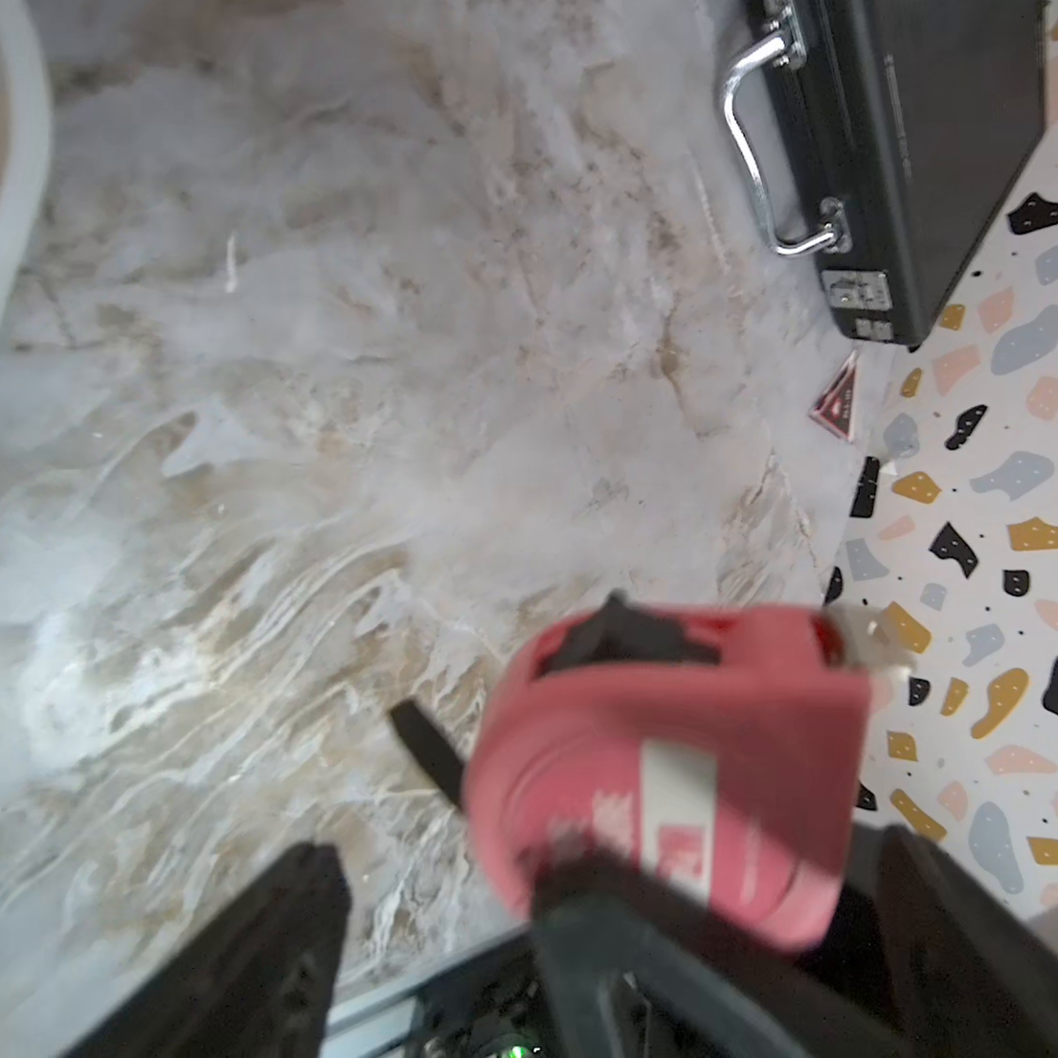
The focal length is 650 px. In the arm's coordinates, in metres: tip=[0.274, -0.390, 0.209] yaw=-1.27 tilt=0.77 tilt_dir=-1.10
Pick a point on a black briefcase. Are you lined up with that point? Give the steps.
Black briefcase: pixel (893, 2)
Going straight down, the gripper lands at: (605, 866)
Error right in the picture ≈ 0.288 m
Error up in the picture ≈ 0.183 m
Picture right, in the arm's axes = (cos(yaw), sin(yaw)) = (cos(-1.27), sin(-1.27)) = (0.296, -0.955)
Picture up, in the arm's axes = (-sin(yaw), cos(yaw)) = (0.955, 0.296)
Move = error right · picture right + error up · picture up = 0.288 · (0.296, -0.955) + 0.183 · (0.955, 0.296) = (0.260, -0.221) m
Goal = tip + move = (0.274, -0.390) + (0.260, -0.221) = (0.534, -0.611) m
Distance to move = √(0.260² + (-0.221)²) = 0.341 m
Lined up (within 0.02 m)? 0.341 ≥ 0.02, so no
